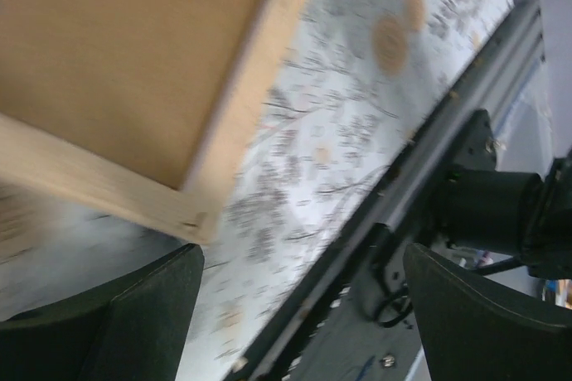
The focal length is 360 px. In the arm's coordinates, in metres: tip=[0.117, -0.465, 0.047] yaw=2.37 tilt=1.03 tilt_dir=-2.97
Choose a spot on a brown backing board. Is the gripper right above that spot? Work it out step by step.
Brown backing board: at (6, 148)
Spot straight below the gripper: (255, 235)
Gap right in the image ≈ -0.091 m
Gap up in the image ≈ 0.039 m
Image right, in the arm's axes = (cos(yaw), sin(yaw)) = (cos(2.37), sin(2.37)) = (-0.717, 0.697)
Image up, in the arm's axes = (-sin(yaw), cos(yaw)) = (-0.697, -0.717)
Move = gap right * image right + gap up * image up = -0.091 * (-0.717, 0.697) + 0.039 * (-0.697, -0.717) = (0.038, -0.091) m
New position = tip + move = (0.117, -0.465) + (0.038, -0.091) = (0.155, -0.556) m
Distance to move = sqrt(0.038^2 + (-0.091)^2) = 0.099 m
Lined up (within 0.02 m)? 0.099 >= 0.02, so no
